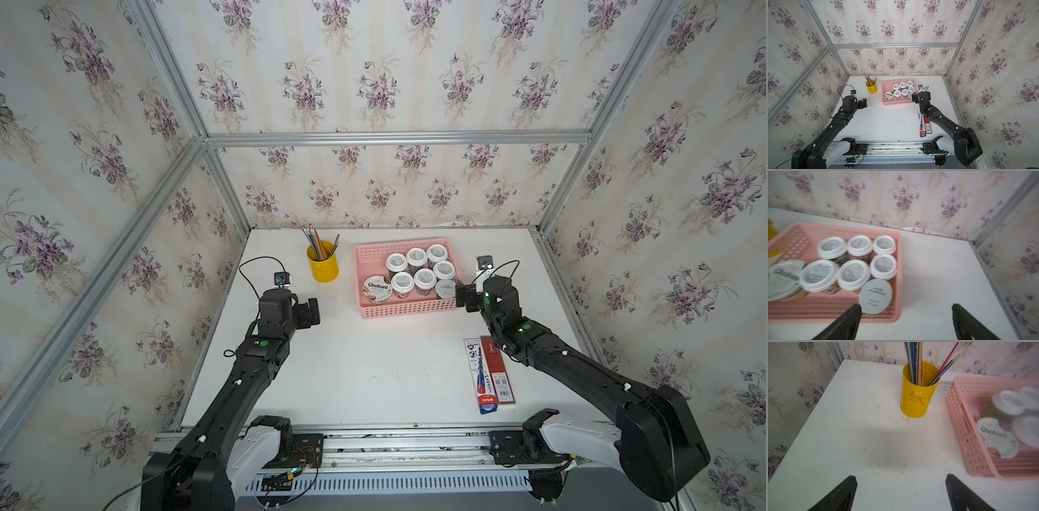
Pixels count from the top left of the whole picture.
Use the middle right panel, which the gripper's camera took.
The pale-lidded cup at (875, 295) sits 5.4 in from the gripper's fingertips.
